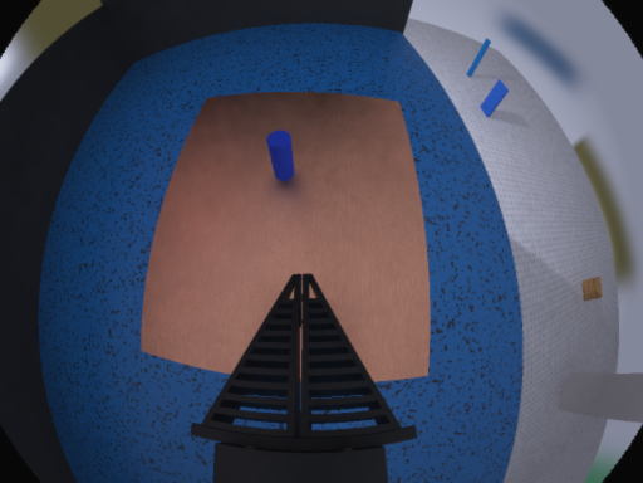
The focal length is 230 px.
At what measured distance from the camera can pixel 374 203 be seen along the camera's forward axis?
0.35 meters

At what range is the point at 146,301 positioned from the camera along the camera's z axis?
0.928 feet

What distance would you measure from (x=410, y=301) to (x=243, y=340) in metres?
0.24

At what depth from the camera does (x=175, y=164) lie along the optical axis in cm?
36.0

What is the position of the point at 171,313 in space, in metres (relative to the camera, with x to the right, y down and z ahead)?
(-0.224, 0.108, 0.281)

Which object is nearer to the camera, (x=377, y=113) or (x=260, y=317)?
(x=260, y=317)

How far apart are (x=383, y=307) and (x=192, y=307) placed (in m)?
0.27

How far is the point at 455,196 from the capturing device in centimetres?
36.3

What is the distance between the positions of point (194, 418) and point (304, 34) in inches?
39.19

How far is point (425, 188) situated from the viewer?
36.4 cm

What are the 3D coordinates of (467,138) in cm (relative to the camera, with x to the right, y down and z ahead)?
(33.4, -23.4, 41.5)

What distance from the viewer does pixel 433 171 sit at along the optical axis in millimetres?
376

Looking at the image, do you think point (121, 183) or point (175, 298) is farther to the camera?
point (121, 183)

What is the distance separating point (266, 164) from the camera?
0.36 metres

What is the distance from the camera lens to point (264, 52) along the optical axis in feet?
1.60

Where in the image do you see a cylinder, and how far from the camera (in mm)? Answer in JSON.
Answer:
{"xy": [281, 154], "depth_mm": 287}

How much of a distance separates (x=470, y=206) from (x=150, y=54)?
1221 millimetres

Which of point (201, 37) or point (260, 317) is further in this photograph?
point (201, 37)
